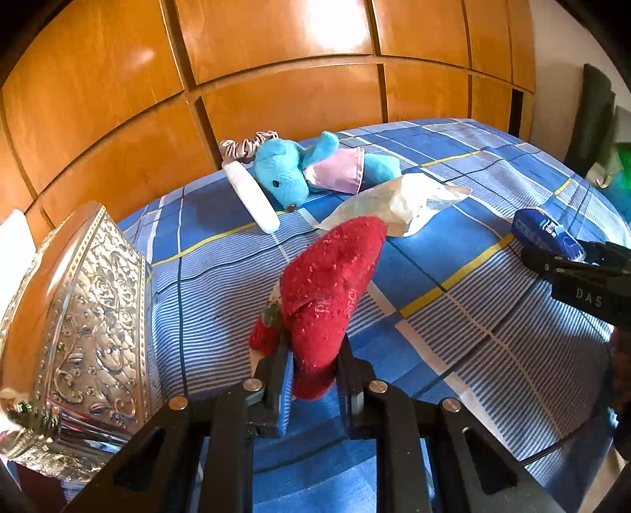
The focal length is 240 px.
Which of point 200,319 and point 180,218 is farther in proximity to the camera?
point 180,218

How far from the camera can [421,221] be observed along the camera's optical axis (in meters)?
0.182

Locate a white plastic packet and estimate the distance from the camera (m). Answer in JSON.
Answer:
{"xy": [398, 205], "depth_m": 0.153}

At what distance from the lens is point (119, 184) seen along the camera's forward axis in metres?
0.314

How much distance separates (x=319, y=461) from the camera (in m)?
0.088

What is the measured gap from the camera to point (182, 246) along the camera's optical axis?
226mm

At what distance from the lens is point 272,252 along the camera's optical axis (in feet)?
0.657

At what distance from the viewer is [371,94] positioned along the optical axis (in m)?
0.415

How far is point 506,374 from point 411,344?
0.064 meters

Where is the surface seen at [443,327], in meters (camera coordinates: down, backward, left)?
(0.031, -0.128, -0.077)

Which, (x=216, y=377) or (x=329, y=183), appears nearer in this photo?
(x=216, y=377)

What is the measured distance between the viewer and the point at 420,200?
0.160 m

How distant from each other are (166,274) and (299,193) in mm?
152

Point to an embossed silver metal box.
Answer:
(79,328)

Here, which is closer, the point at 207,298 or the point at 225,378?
the point at 225,378

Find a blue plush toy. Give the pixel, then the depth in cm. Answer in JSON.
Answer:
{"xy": [299, 170], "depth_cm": 22.2}

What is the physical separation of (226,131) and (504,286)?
457mm

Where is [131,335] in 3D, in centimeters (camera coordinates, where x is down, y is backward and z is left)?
(3.3, -10.3, 10.1)

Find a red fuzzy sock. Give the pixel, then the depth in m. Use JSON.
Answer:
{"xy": [329, 299], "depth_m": 0.097}

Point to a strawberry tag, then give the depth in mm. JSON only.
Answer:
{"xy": [268, 331], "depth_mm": 117}

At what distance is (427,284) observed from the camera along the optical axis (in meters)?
0.154

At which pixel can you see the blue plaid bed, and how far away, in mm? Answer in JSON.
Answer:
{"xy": [453, 315], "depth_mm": 132}

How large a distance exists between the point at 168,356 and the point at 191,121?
15.16 inches
